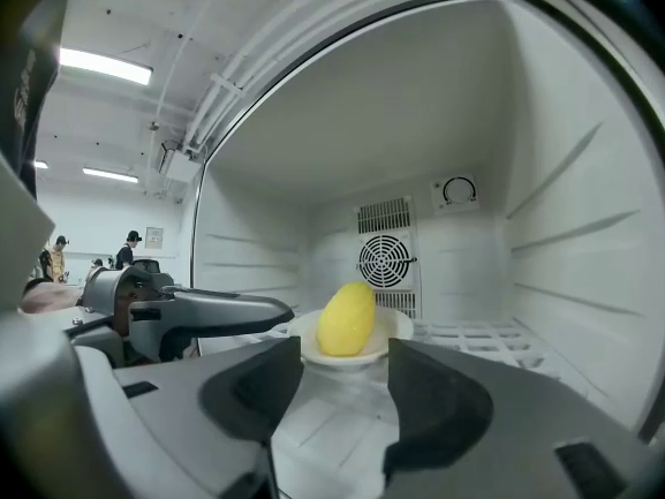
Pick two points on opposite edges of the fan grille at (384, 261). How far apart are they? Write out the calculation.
Real size ≈ 8.3 cm
Opposite edges: (365, 242), (403, 280)
Size in the image = √((403 − 365)² + (280 − 242)²) = 54 px
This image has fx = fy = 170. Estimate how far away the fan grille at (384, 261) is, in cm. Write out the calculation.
Depth = focal length × real size ÷ size in the image = 170 × 8.3 ÷ 54 = 26.1 cm
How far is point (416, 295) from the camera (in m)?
0.236
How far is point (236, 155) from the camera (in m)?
0.193
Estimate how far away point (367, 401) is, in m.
0.243
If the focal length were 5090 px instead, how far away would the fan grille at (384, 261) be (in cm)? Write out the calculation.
Depth = focal length × real size ÷ size in the image = 5090 × 8.3 ÷ 54 = 782.4 cm
